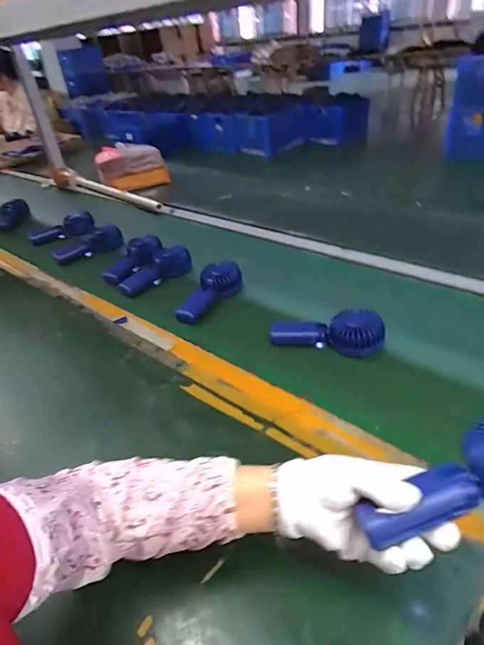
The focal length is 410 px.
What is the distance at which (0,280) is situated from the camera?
967mm

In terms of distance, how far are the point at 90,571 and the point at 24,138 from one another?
6.221ft

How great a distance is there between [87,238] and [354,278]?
2.236 feet

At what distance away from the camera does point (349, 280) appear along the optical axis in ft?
2.645

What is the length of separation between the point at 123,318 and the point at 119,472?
421 mm

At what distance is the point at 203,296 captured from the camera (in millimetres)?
805

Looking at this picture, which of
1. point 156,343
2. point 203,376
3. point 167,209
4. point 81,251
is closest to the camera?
point 203,376

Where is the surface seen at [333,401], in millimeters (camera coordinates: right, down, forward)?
(155, 134, 692)

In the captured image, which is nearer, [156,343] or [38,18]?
[38,18]

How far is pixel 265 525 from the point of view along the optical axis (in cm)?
37.4

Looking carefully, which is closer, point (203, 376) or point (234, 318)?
point (203, 376)

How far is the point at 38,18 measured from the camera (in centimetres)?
43.4

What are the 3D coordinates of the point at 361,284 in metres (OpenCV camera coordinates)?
(0.233, -0.074, 0.794)

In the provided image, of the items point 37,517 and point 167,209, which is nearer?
point 37,517

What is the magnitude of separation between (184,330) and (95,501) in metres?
0.440

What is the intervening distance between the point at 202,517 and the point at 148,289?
595 mm

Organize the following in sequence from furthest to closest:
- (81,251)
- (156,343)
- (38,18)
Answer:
(81,251) → (156,343) → (38,18)

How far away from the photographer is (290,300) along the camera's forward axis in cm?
83.0

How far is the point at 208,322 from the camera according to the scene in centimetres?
76.8

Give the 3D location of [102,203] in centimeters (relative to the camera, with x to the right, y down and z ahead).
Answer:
(-46.0, -39.4, 135.5)

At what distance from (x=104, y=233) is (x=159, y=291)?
0.906 ft

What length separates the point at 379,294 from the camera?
0.777 meters

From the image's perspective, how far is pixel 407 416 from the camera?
0.654 metres
